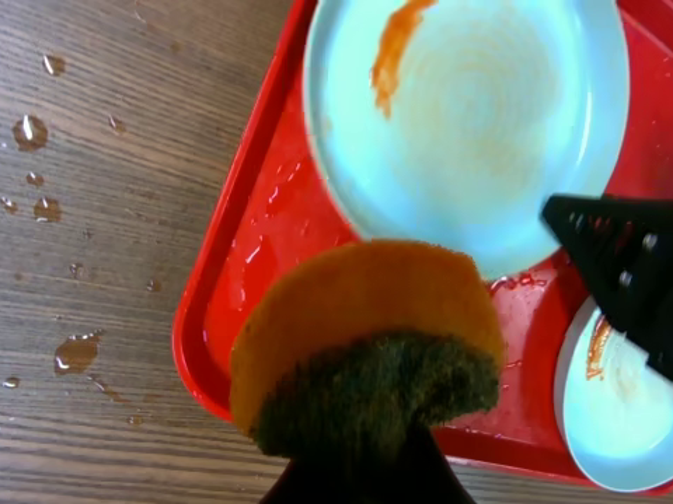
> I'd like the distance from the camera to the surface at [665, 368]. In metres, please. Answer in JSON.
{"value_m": 0.18}
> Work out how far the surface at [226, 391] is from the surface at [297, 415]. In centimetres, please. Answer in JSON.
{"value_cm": 17}
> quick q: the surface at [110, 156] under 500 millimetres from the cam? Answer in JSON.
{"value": true}
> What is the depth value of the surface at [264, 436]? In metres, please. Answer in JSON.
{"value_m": 0.08}
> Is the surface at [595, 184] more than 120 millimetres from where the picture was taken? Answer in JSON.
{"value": true}
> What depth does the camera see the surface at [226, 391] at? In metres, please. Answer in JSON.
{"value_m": 0.23}
